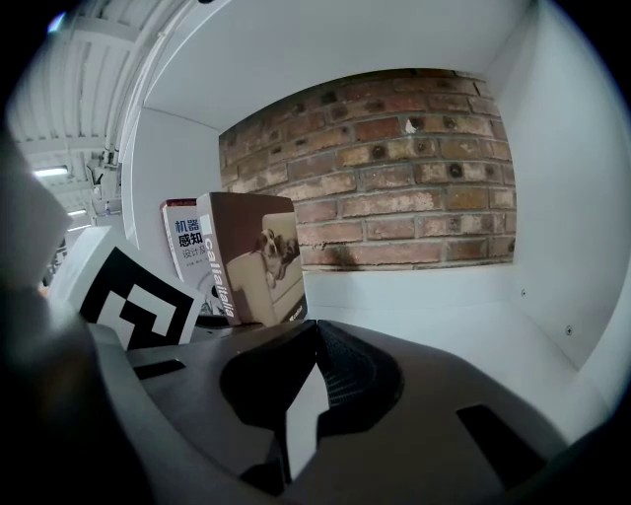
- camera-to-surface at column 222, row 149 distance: 433 millimeters.
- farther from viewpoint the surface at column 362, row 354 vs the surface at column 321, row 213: The surface at column 321, row 213.
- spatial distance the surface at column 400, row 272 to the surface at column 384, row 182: 198 millimeters.
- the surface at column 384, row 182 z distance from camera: 301 millimeters.
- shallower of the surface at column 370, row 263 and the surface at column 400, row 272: The surface at column 400, row 272.
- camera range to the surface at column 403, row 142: 262 millimeters.
